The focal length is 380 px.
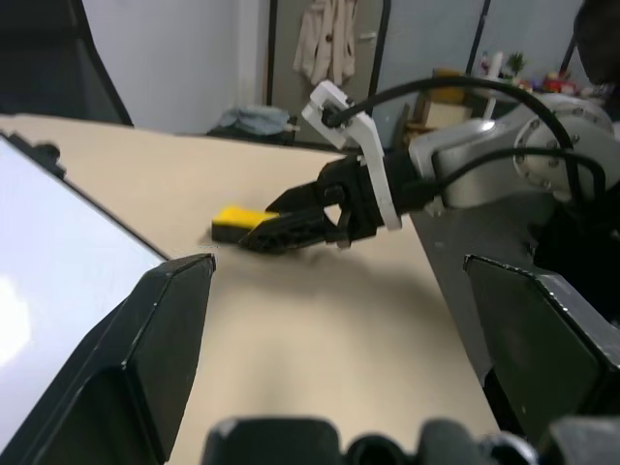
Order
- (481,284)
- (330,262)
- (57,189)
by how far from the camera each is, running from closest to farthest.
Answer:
(481,284) → (57,189) → (330,262)

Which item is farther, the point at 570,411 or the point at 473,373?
the point at 473,373

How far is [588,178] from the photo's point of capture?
0.792 ft

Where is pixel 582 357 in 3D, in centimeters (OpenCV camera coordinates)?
(4.4, 2.0, 6.1)

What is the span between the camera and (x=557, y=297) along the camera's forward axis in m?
0.069

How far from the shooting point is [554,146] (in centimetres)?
23.6

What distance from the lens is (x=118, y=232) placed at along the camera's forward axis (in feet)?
0.721

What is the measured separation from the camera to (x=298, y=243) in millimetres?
299

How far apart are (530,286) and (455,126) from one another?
0.754ft

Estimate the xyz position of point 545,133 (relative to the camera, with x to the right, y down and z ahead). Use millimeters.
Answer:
(147, -64, 236)

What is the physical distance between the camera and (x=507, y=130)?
25.0cm

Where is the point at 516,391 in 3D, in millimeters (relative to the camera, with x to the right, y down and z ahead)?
(42, 32, 77)

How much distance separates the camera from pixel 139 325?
6.3 centimetres

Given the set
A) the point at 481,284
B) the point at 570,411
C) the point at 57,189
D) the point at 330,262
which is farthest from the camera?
the point at 330,262

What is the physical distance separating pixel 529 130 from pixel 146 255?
0.816 ft

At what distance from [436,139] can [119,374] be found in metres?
0.261

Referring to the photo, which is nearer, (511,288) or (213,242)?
(511,288)

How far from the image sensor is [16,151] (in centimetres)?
20.7

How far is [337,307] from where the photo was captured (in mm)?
268

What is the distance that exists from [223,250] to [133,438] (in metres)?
0.251

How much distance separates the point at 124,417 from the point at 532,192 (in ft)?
0.920

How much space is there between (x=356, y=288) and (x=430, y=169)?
0.333ft

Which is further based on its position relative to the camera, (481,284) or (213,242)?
(213,242)
